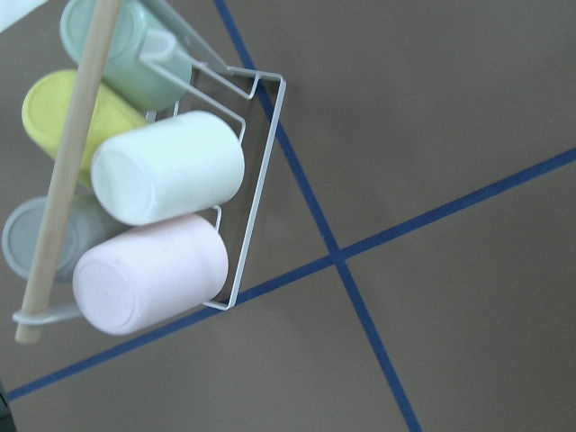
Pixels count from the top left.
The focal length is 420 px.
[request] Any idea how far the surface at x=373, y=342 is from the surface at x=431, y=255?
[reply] 4 inches.
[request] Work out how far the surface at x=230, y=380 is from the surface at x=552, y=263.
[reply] 12 inches.
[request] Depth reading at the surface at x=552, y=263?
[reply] 13 inches.
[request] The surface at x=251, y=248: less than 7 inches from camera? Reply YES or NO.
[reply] NO.
